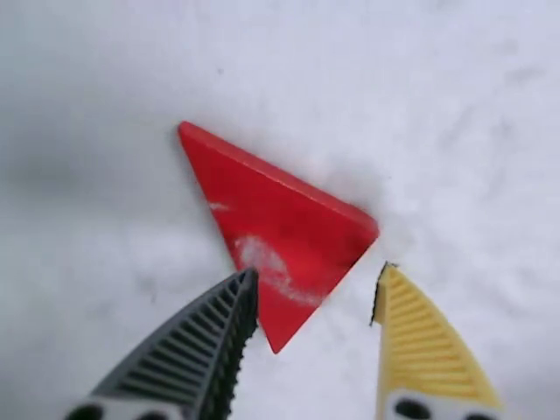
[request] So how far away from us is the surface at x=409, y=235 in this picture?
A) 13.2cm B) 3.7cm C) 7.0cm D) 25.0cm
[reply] A)
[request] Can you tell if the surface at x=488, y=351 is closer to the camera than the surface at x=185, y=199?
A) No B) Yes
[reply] A)
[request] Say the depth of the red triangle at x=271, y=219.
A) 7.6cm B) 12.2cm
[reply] B)
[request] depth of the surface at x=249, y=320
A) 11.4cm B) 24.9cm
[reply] A)
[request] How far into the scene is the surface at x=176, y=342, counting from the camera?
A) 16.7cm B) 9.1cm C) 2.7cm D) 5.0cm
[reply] B)
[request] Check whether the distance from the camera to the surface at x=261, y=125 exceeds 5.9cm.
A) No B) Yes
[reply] B)
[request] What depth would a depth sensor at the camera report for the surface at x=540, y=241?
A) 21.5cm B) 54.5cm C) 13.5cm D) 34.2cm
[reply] C)
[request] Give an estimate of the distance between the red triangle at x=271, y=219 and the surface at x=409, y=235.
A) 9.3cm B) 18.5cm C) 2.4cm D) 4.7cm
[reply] D)
